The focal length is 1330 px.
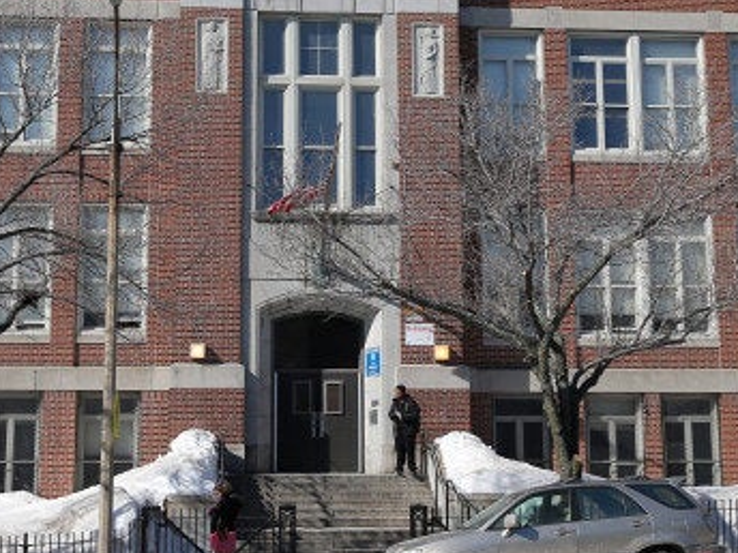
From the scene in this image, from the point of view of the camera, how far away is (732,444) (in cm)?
2702

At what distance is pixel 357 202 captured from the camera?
25915 millimetres

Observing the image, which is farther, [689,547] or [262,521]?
[262,521]

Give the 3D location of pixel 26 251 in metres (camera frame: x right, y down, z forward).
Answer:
(-5.18, -0.37, 19.92)

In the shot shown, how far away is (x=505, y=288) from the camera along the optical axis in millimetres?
20937

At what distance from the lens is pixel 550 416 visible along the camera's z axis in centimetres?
1883

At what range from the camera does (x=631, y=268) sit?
86.5 ft

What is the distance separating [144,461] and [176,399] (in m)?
1.54

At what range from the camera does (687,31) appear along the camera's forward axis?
2815 cm

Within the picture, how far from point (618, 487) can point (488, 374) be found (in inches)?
412

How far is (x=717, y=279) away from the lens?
22.1 metres

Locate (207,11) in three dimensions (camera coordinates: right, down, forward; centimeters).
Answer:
(-319, -522, 2599)

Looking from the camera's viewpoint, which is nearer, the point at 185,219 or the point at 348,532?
the point at 348,532

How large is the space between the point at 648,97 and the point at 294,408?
986 centimetres

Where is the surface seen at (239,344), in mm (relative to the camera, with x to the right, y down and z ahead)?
(-2459, 1280, 25085)

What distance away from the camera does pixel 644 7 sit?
28115 mm

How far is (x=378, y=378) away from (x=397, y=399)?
1373 millimetres

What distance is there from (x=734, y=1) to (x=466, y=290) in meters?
9.59

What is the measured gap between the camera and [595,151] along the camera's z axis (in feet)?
89.9

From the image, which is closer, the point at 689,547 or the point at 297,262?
the point at 689,547

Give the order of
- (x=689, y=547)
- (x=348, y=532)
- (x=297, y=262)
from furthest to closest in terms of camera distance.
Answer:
(x=297, y=262)
(x=348, y=532)
(x=689, y=547)

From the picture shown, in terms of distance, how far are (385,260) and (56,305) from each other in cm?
676

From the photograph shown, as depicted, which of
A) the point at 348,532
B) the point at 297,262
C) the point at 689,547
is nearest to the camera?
the point at 689,547
